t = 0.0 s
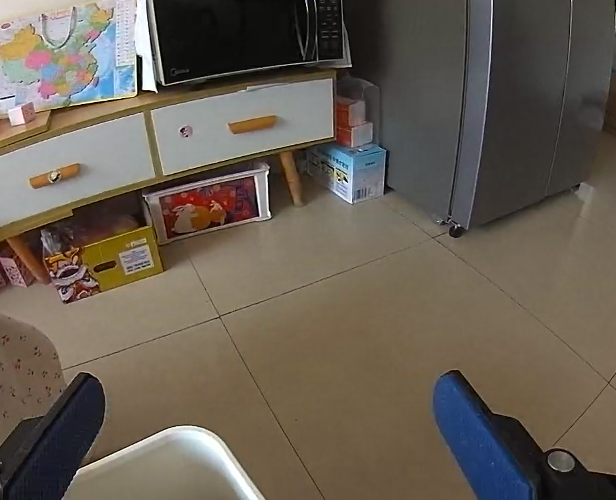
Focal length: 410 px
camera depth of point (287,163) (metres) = 1.086
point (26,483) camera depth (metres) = 0.057
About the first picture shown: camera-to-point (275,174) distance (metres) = 1.182
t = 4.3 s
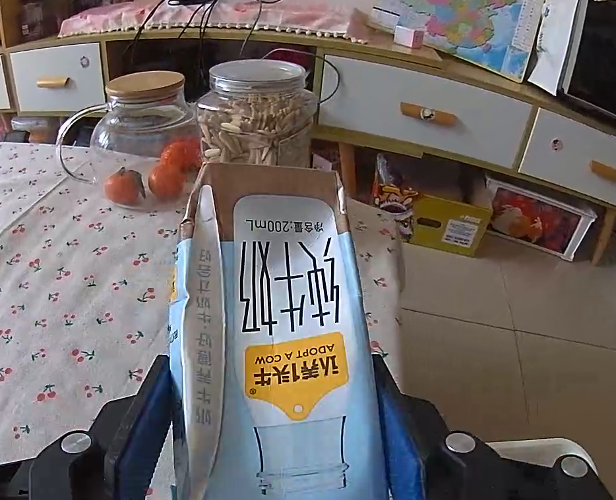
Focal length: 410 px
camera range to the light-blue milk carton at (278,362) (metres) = 0.100
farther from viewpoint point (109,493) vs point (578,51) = point (578,51)
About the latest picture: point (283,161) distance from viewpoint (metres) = 0.343
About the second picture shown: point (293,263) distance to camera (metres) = 0.115
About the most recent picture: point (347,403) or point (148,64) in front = point (347,403)
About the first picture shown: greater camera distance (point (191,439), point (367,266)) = point (367,266)
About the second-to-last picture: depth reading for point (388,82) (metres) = 1.045
